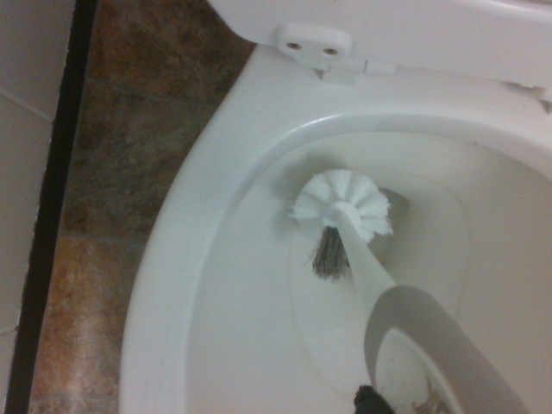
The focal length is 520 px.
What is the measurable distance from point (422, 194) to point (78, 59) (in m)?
0.58

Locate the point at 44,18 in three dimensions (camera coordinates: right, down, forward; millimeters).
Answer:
(-325, -256, 739)

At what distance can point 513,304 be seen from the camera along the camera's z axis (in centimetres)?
43.6

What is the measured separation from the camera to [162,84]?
0.86 meters

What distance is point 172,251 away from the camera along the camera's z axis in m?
0.32

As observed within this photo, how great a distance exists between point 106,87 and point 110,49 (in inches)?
2.49

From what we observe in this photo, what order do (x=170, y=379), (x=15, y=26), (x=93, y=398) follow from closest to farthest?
(x=170, y=379) < (x=15, y=26) < (x=93, y=398)

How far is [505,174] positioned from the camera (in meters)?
0.41

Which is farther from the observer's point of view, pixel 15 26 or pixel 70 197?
pixel 70 197

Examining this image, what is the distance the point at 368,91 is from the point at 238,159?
0.09 metres

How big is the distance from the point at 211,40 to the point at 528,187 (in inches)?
24.28

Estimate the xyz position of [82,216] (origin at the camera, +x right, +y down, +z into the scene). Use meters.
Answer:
(-0.306, 0.023, 0.829)

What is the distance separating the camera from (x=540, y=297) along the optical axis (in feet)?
1.36

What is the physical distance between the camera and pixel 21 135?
70.9 centimetres

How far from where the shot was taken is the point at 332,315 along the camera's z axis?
1.631 feet

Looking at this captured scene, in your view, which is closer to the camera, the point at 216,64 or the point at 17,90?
the point at 17,90

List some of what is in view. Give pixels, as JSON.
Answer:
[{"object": "white plastic brush handle", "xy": [405, 319]}]

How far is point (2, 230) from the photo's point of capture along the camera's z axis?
68.0 cm
